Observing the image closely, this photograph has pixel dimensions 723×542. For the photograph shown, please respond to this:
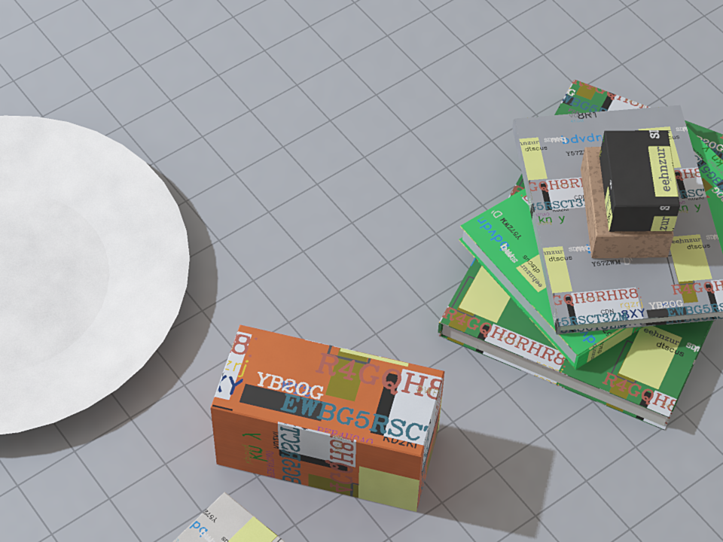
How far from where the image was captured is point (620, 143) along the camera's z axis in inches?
45.26

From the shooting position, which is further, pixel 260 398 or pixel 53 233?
pixel 53 233

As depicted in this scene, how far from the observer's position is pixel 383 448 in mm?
1049

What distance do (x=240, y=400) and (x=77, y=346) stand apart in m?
0.15

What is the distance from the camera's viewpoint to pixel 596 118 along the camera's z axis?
123.2cm

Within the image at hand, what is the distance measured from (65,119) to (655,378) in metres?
0.46

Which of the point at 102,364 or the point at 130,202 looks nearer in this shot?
the point at 102,364

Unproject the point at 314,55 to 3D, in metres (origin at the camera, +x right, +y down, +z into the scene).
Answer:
(-0.035, -0.161, 1.319)

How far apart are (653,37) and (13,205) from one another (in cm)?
49.1

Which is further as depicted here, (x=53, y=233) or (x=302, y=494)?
(x=53, y=233)

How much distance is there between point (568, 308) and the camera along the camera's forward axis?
114.1cm

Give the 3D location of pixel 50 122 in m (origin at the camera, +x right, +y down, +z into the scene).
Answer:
(-0.220, -0.105, 1.253)

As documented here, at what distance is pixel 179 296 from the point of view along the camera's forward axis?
1170mm

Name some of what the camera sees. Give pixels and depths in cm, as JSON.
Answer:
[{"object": "book", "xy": [565, 235], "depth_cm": 117.4}]

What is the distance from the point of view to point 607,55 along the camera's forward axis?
52.11 inches

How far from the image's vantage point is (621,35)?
1335mm

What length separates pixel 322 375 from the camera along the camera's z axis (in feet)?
3.53

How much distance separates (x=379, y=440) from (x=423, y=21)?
0.41m
